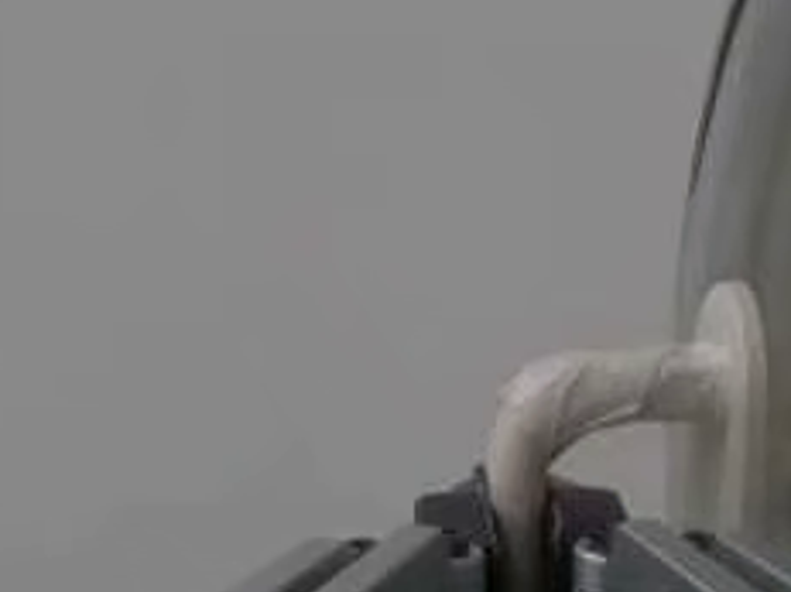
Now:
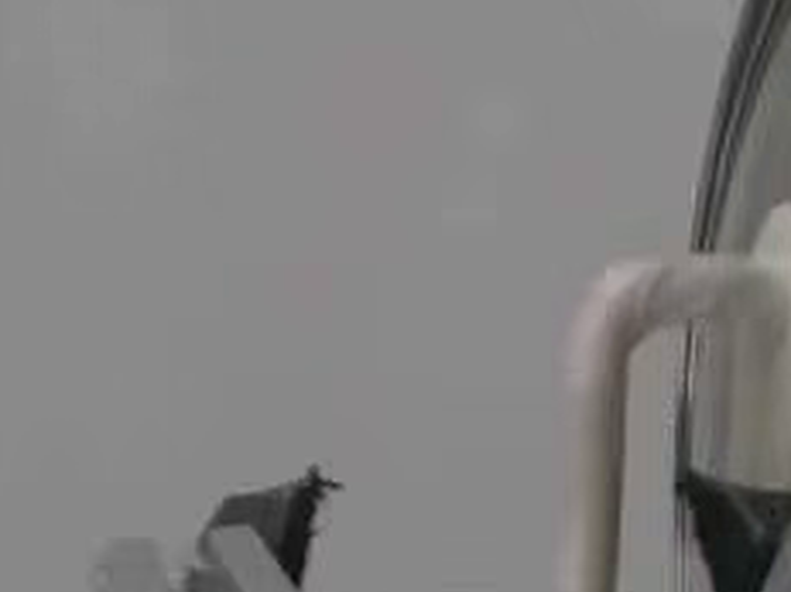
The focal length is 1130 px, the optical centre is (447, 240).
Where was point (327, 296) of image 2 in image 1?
[305, 335]
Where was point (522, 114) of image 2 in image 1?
[505, 136]
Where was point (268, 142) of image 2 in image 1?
[237, 175]
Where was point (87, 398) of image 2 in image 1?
[55, 453]
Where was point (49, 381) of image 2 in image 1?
[14, 436]
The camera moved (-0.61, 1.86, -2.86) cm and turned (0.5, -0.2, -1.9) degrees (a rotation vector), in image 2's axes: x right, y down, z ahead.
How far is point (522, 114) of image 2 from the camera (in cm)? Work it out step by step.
Same point in image 1: (505, 136)
Lens distortion: small
Corrected for the turn = (505, 136) rotated by (-0.5, 0.2, 1.9) degrees = (512, 148)
Disparity in y = 148 − 114 = 34 px
Pixels from centre = 148 − 240 = -92 px
Depth = (focal length × move down − pixels from centre × move ahead) ÷ disparity = (1130 × 1.86 − (-92) × (-2.86)) ÷ 34 = (2101.8 − 263.12) ÷ 34 = 1838.68 ÷ 34 = 54.1 cm
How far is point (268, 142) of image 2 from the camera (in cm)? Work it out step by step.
Same point in image 1: (237, 175)
Lens distortion: small
Corrected for the turn = (237, 175) rotated by (-0.5, 0.2, 1.9) degrees = (243, 178)
Disparity in y = 178 − 142 = 36 px
Pixels from centre = 178 − 240 = -62 px
Depth = (focal length × move down − pixels from centre × move ahead) ÷ disparity = (1130 × 1.86 − (-62) × (-2.86)) ÷ 36 = (2101.8 − 177.32) ÷ 36 = 1924.48 ÷ 36 = 53.5 cm
